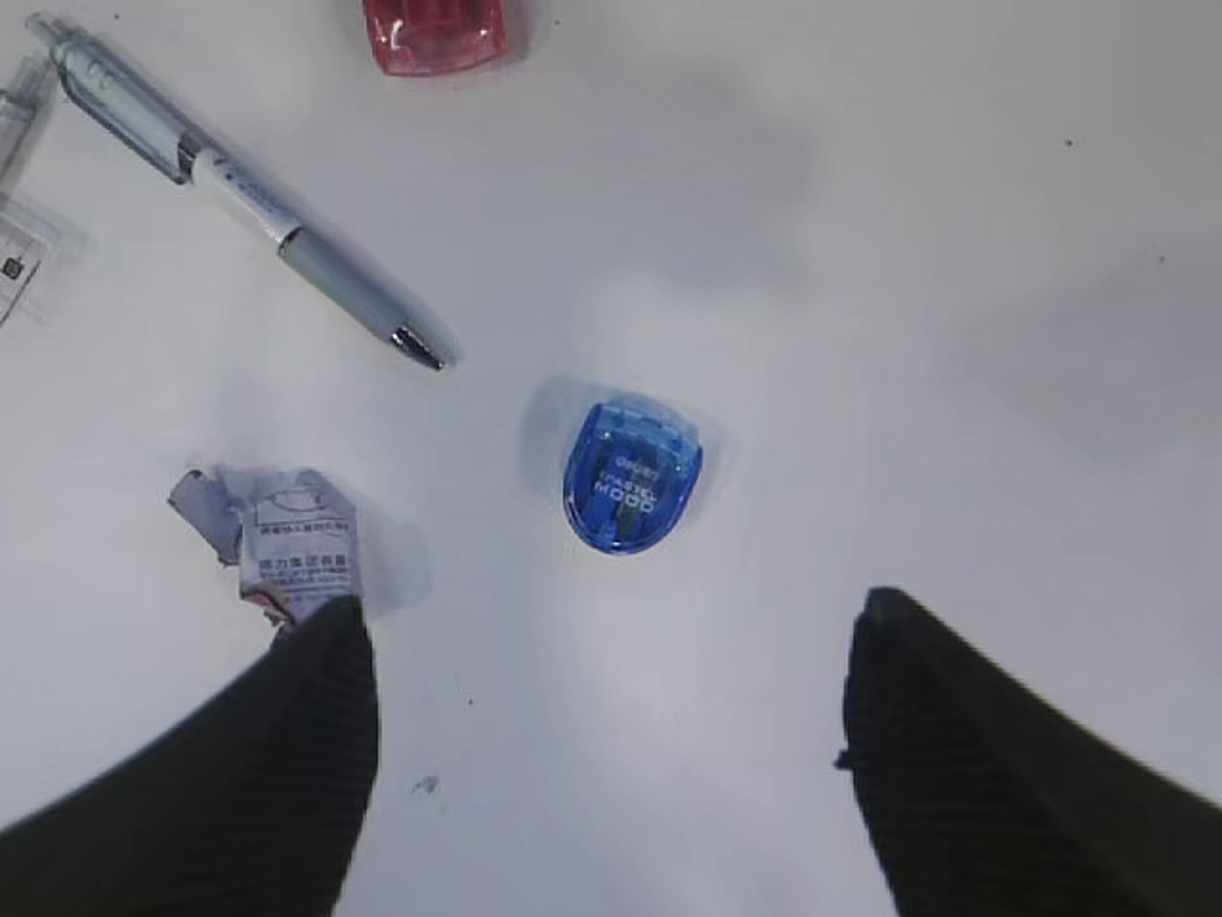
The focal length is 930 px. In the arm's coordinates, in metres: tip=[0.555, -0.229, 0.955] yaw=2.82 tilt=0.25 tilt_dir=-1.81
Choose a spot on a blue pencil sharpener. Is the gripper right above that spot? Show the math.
Blue pencil sharpener: at (631, 476)
Going straight down, the gripper lands at: (605, 416)
Offset right in the image ≈ 0.008 m
Offset up in the image ≈ -0.016 m
Image right, in the arm's axes = (cos(yaw), sin(yaw)) = (cos(2.82), sin(2.82)) = (-0.949, 0.316)
Image up, in the arm's axes = (-sin(yaw), cos(yaw)) = (-0.316, -0.949)
Move = offset right · image right + offset up · image up = 0.008 · (-0.949, 0.316) + (-0.016) · (-0.316, -0.949) = (-0.003, 0.018) m
Goal = tip + move = (0.555, -0.229) + (-0.003, 0.018) = (0.552, -0.211) m
Length of the move = √((-0.003)² + 0.018²) = 0.018 m
Lined up (within 0.02 m)? 0.018 < 0.02, so yes
